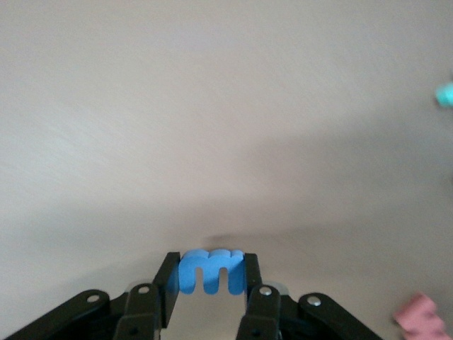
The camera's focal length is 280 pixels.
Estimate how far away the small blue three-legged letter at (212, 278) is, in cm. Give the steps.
Physical size ≈ 2.5 cm
Edge pixels: (212, 251), (212, 294)
Size in the image = 294 − 251 = 43 px
Distance = focal length × physical size / size in the image = 280 × 2.5 / 43 = 16.3 cm
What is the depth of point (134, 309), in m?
0.10
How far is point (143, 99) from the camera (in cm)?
17.4
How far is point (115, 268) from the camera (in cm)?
18.7
